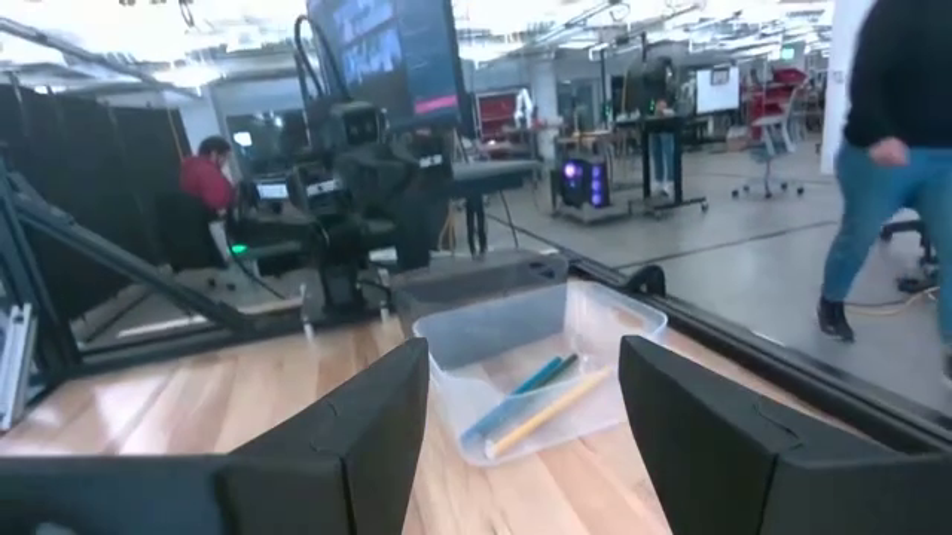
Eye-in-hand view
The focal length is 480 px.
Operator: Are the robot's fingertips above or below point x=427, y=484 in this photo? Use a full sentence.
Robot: The robot's fingertips appear above point x=427, y=484 in the photo.
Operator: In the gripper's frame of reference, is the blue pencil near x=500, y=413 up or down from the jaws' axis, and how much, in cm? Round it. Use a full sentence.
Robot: In the tool frame, the vertical correction needed to align with the blue pencil near x=500, y=413 is 17 centimetres down.
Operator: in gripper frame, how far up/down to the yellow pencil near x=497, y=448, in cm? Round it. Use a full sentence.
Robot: For the arm to point straight at the yellow pencil near x=497, y=448, its up/down shift in the gripper's own frame is 20 centimetres down.
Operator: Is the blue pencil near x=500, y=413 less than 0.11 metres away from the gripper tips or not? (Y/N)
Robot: N
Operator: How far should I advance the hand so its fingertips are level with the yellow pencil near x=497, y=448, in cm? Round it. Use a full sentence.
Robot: In the pointing direction, the distance still to close between the jaws and the yellow pencil near x=497, y=448 is 20 centimetres.
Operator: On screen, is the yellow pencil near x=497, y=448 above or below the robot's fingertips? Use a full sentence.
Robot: The yellow pencil near x=497, y=448 appears below the robot's fingertips in the picture.
